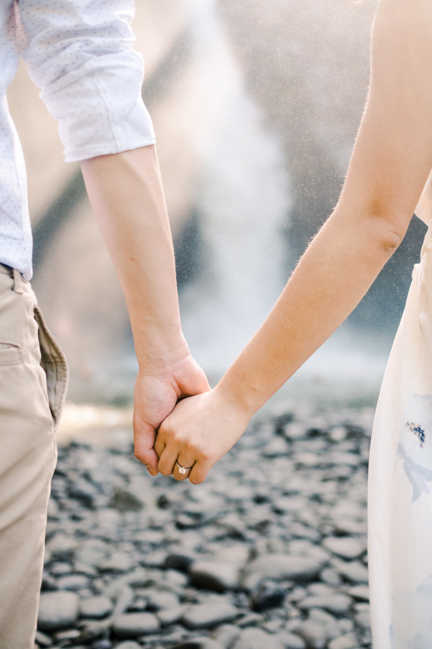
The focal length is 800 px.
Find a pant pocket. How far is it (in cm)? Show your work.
Position in the image: (52, 367)
Edge pixels: (36, 306), (55, 429)
Apparent size = √((55 - 36)² + (429 - 306)²) = 124 px
Actual size ≈ 13.5 cm
Distance = focal length × actual size / apparent size = 800 × 13.5 / 124 = 87.1 cm
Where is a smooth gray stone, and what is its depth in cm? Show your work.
Position in the image: (282, 568)
Edge pixels: (246, 571), (322, 564)
Apparent size = √((322 - 246)² + (571 - 564)²) = 76 px
Actual size ≈ 16.2 cm
Distance = focal length × actual size / apparent size = 800 × 16.2 / 76 = 170.5 cm
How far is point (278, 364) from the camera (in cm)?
91.5
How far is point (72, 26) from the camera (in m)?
0.82
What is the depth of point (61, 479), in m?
2.22
